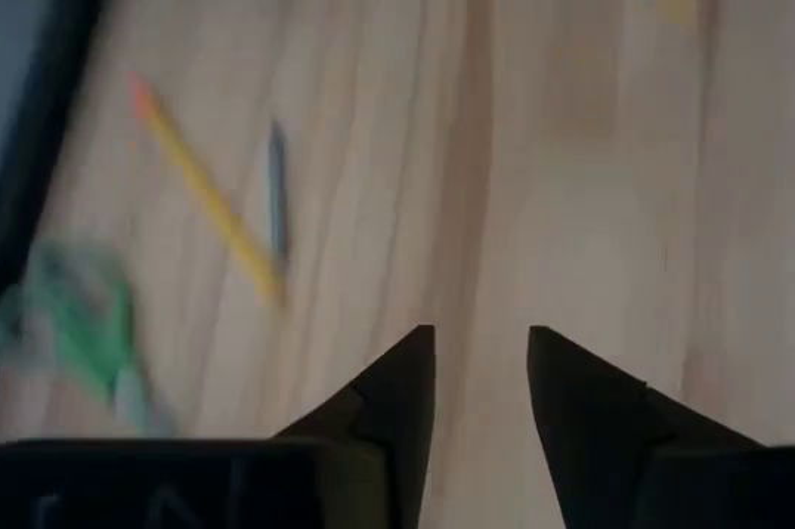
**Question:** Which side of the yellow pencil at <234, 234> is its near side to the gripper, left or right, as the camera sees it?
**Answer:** Right

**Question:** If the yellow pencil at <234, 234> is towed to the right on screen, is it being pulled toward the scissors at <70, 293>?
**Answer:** No

